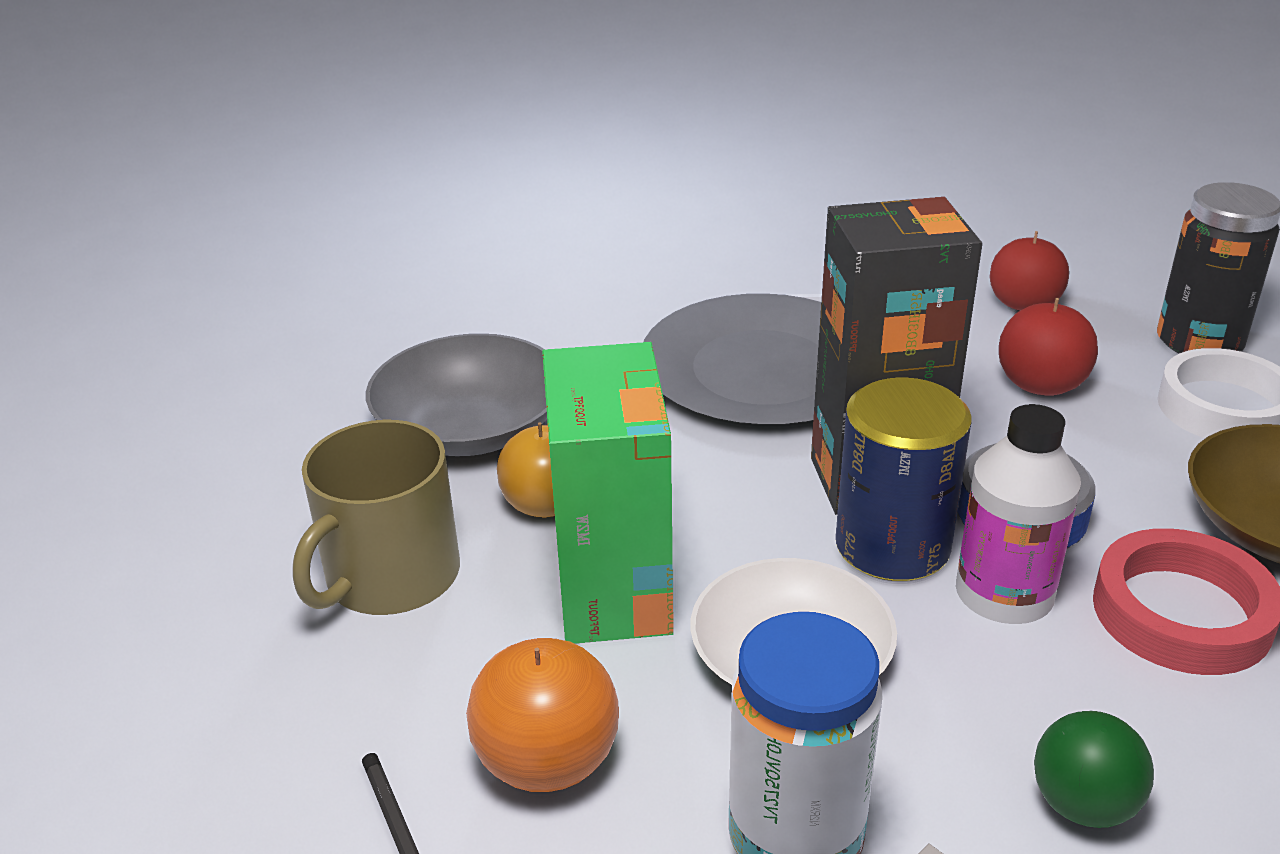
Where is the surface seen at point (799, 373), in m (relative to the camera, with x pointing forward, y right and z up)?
(0.983, 0.125, 0.042)

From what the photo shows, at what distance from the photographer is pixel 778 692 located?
54.7cm

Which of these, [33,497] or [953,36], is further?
[953,36]

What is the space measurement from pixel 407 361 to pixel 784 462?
11.76 inches

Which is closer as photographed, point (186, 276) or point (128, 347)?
point (128, 347)

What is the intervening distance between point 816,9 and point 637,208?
68.4cm

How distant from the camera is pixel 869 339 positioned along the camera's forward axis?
76.8cm

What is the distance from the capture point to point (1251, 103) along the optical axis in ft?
4.71

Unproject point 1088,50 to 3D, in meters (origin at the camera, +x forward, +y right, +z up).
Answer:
(1.596, 0.570, 0.479)

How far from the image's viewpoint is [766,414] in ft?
3.03

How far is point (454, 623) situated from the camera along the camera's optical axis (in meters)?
0.77

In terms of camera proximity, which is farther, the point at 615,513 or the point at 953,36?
the point at 953,36

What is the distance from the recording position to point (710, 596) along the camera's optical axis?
75.5 cm

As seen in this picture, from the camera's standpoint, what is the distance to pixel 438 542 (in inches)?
30.30

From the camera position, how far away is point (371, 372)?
1.01m

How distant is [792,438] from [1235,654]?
33.0cm

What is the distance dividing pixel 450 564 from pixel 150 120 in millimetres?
935
